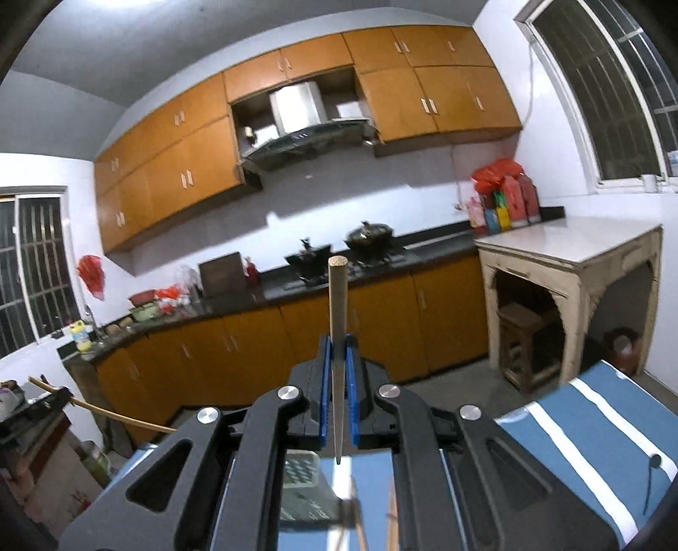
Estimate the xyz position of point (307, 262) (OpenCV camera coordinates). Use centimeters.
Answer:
(-18.9, -7.2, 155.8)

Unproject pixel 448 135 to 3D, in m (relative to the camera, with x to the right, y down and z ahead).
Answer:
(0.742, -0.937, 1.469)

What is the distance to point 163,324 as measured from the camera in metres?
1.503

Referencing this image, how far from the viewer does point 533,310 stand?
100.5 cm

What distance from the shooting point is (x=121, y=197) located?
1.562m

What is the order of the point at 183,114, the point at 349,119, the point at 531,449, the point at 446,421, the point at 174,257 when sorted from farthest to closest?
the point at 174,257 → the point at 183,114 → the point at 349,119 → the point at 531,449 → the point at 446,421

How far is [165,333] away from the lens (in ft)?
4.939

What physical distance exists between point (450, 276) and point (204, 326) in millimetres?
1494

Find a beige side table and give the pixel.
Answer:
(568, 254)

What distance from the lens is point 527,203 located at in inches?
55.60

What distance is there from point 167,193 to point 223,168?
19.85 inches

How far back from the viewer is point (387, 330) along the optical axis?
1413 millimetres

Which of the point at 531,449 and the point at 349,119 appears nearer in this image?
the point at 531,449

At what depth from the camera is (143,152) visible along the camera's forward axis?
1.486 meters

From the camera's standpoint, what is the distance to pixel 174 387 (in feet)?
5.260

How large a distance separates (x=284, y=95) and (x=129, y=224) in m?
1.567

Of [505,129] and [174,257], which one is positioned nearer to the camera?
[505,129]

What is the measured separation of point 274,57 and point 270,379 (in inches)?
86.06
